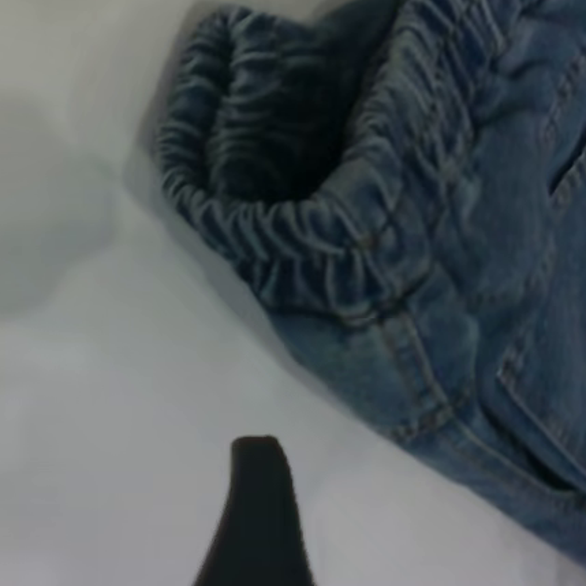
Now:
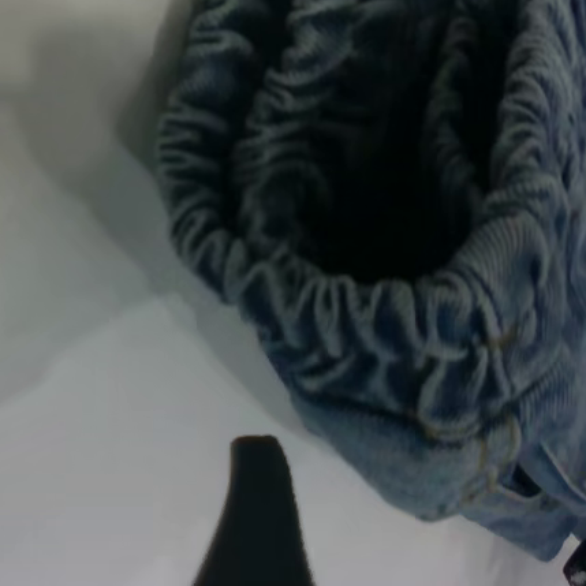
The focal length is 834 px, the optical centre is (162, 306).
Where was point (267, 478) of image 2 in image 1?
on the gripper
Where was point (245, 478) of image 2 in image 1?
on the gripper
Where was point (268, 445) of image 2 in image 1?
on the gripper
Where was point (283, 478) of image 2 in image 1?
on the gripper
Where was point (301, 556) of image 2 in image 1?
on the gripper
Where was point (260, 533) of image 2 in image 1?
on the gripper
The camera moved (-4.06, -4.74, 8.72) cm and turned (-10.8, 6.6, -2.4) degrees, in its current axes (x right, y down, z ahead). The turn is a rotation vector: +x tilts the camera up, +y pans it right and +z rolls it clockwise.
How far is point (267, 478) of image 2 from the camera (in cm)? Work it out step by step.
Same point in image 1: it moves with the camera, so can't triangulate
Depth ≈ 11.0 cm
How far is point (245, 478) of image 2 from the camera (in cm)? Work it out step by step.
Same point in image 1: it moves with the camera, so can't triangulate
Depth ≈ 11.1 cm
